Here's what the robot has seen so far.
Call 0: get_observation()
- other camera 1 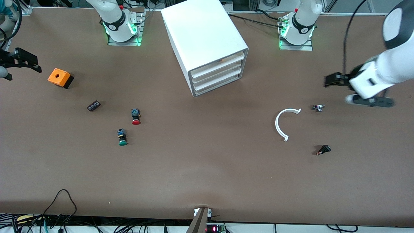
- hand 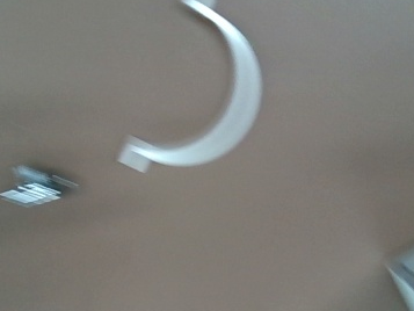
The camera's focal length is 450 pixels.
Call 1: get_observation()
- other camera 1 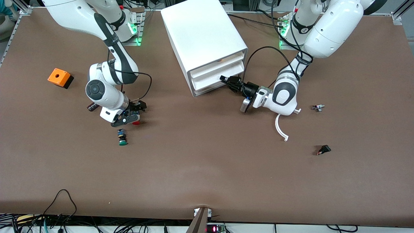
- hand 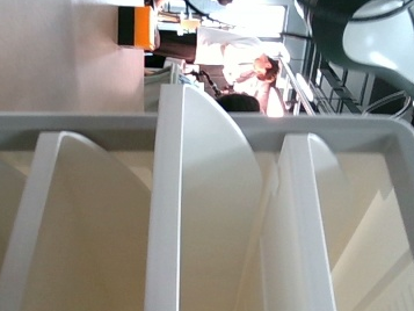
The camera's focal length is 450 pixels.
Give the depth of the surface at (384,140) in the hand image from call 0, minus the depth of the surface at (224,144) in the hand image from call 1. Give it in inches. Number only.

11

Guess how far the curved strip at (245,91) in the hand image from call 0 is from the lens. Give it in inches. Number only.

19

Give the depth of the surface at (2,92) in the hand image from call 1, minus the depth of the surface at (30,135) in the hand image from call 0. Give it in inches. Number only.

-4

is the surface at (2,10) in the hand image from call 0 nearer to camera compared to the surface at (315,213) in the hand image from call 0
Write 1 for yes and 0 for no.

1

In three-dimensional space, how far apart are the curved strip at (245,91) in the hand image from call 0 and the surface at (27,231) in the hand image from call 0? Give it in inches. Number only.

11

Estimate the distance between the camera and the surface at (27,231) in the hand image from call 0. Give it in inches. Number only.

20

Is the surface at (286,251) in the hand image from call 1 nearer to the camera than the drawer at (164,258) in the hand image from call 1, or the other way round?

drawer at (164,258) in the hand image from call 1

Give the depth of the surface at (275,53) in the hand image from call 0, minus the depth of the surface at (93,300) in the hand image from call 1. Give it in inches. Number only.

7

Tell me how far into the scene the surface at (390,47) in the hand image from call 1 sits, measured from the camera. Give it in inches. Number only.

19

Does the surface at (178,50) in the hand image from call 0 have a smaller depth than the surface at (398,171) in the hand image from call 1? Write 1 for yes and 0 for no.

0

